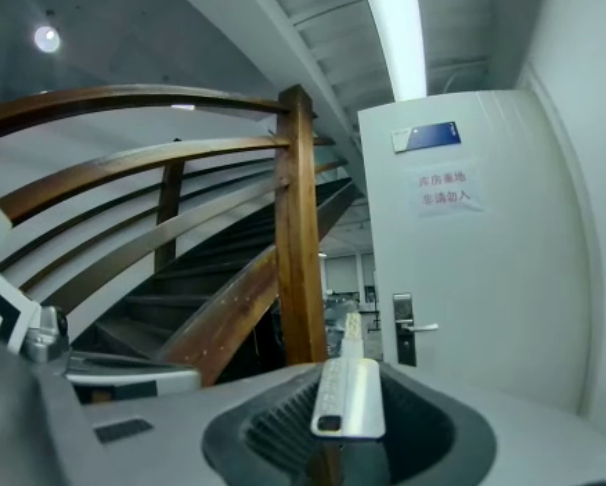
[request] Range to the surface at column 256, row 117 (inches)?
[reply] 102.5
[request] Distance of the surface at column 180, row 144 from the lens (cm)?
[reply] 53.5
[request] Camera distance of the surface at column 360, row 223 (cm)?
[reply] 380.5
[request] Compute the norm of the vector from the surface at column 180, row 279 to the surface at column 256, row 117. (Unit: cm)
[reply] 230.6
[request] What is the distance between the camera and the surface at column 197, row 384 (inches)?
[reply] 6.0
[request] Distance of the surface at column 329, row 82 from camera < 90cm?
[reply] Nope.
